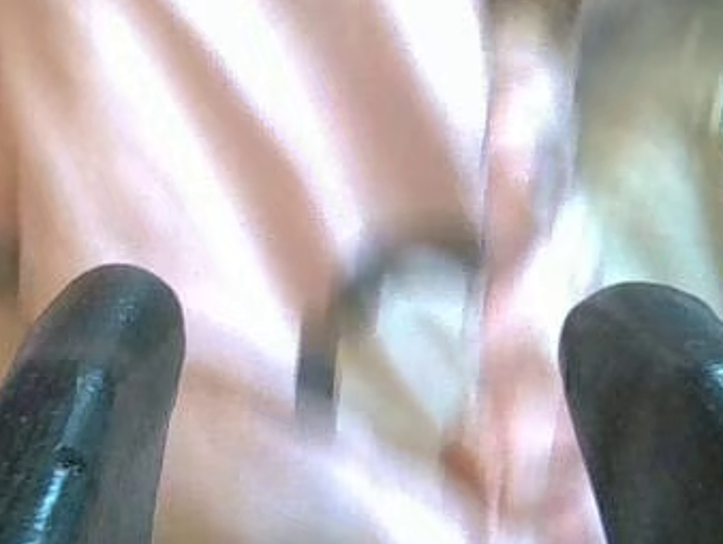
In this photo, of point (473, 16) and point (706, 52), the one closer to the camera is point (473, 16).
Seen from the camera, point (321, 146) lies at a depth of 210 mm.
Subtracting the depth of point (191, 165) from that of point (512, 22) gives 72 mm.
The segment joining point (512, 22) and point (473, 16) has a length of 15 mm.
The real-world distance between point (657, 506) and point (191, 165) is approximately 141 mm.
